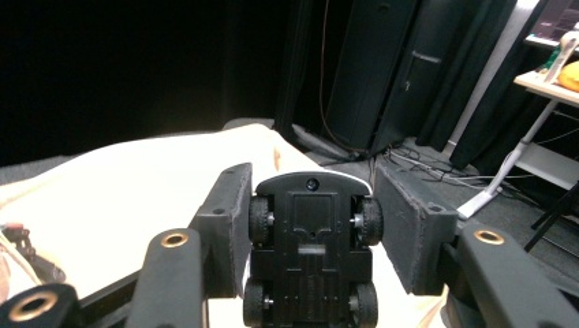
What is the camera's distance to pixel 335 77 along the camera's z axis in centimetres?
154.6

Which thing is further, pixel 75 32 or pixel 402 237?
pixel 75 32

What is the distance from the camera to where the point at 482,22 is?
157.6 centimetres

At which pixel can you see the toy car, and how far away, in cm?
(310, 252), 9.2 cm

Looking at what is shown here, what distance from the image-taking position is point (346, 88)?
154.5 centimetres

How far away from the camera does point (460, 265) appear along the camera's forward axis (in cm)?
6.5

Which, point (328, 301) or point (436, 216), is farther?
point (328, 301)

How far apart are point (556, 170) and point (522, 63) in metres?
0.549

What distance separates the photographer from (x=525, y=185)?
165.6 cm

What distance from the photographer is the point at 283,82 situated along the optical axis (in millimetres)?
1581

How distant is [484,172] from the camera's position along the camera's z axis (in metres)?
1.805

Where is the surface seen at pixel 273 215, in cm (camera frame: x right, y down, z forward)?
(-0.5, 1.6, 9.4)

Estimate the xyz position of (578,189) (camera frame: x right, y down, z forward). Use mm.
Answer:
(1083, 96, 1106)

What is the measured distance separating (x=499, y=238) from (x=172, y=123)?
4.948 feet

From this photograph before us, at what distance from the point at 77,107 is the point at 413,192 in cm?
140.3

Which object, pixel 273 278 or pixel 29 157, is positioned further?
pixel 29 157

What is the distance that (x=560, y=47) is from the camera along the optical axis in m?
1.056

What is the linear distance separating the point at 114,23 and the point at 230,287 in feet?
4.321
